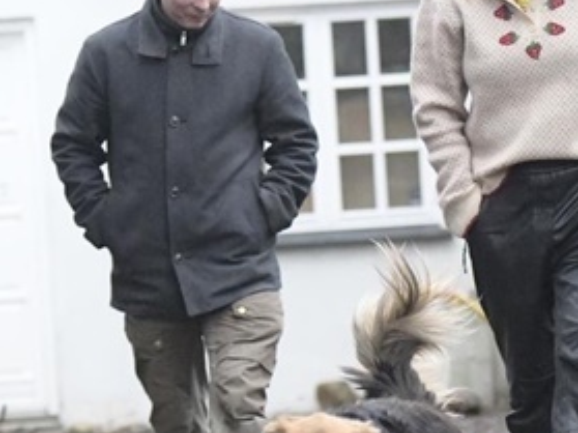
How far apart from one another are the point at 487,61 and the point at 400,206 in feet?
30.4

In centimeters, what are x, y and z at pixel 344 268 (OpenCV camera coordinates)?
(40, 37, 1557)

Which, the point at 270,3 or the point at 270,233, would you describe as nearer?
the point at 270,233

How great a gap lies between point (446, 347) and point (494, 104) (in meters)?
0.75

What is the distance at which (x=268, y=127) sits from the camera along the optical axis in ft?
24.8

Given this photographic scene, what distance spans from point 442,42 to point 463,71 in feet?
0.35

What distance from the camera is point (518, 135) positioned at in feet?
21.3

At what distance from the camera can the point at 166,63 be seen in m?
7.43

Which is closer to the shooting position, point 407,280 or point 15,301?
point 407,280

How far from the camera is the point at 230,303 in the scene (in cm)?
731

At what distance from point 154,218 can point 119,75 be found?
513 mm

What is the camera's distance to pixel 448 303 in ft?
21.8

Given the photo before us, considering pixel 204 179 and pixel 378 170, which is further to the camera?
pixel 378 170

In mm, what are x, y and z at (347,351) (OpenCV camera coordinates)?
(412, 956, 15481)

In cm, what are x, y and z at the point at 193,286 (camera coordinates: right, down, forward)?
(-32, 23, 726)

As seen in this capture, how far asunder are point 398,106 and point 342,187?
71 centimetres

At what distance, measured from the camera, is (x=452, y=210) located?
21.7ft

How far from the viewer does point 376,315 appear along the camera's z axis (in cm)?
657

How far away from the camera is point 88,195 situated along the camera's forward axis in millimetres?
7465

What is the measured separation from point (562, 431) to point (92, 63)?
7.01ft

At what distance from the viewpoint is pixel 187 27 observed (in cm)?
745
